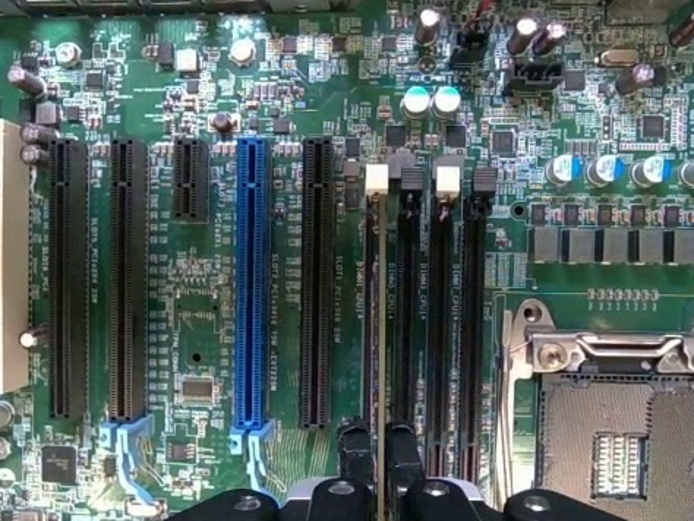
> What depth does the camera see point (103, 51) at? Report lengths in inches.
7.5
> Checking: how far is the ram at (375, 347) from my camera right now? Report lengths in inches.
7.1
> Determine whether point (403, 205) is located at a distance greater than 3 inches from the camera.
yep
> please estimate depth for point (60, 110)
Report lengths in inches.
7.5
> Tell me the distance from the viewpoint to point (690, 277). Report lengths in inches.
7.1
